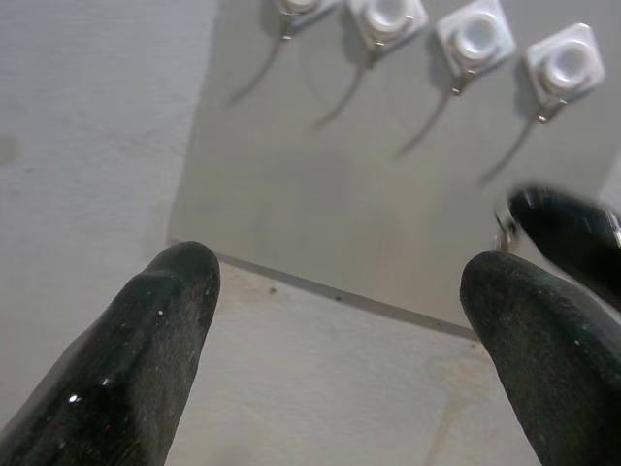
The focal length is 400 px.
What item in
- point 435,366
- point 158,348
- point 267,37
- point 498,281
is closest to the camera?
point 158,348

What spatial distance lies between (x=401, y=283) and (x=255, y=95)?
179mm

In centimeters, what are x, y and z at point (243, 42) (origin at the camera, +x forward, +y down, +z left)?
(27.2, -13.2, 4.9)

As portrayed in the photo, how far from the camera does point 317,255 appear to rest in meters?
0.31

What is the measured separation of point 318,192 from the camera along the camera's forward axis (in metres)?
0.29

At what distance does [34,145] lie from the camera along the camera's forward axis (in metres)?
0.30

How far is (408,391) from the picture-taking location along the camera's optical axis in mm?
333

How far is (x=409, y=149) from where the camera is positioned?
0.930 feet

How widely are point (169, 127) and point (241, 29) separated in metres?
0.09

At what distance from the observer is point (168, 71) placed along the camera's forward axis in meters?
0.28

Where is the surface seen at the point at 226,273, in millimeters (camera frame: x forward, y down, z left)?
(315, 33, 70)

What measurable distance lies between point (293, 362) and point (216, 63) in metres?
0.24

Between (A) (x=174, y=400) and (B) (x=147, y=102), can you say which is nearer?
(A) (x=174, y=400)

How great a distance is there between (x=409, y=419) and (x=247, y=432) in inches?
5.67

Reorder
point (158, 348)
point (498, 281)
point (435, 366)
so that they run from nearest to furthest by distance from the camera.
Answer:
point (158, 348) → point (498, 281) → point (435, 366)

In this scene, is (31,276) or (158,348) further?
(31,276)

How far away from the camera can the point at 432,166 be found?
28.6cm

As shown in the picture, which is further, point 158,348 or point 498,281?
point 498,281

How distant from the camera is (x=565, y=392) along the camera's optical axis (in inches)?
2.56

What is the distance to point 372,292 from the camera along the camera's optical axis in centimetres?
31.2

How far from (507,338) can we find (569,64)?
258 mm

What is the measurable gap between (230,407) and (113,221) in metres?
0.19

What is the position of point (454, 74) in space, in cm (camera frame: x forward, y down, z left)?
(26.9, -10.9, -9.7)
